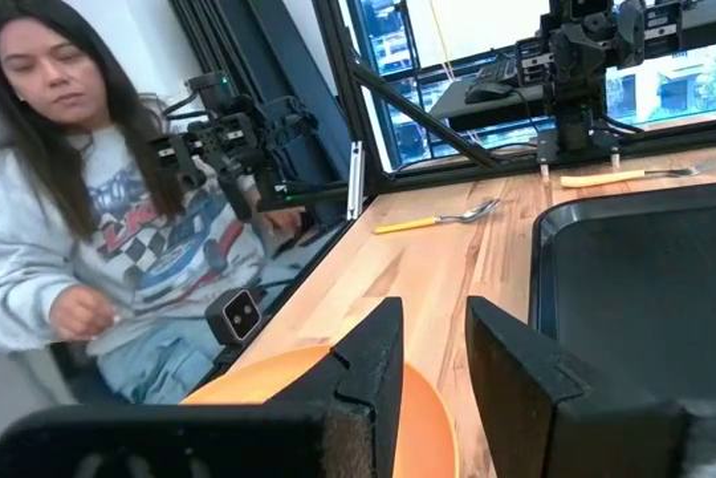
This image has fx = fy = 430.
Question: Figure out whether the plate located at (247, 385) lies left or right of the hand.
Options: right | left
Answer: left

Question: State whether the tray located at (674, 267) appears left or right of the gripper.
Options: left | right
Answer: right

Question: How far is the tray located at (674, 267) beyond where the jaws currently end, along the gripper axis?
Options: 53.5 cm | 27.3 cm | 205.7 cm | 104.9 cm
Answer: 27.3 cm

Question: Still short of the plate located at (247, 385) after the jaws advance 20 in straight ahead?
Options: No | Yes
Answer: No

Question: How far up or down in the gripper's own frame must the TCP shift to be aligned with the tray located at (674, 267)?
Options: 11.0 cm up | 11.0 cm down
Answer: 11.0 cm down

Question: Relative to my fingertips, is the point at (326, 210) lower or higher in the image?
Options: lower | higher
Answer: higher

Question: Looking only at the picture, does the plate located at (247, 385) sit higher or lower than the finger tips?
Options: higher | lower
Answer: lower

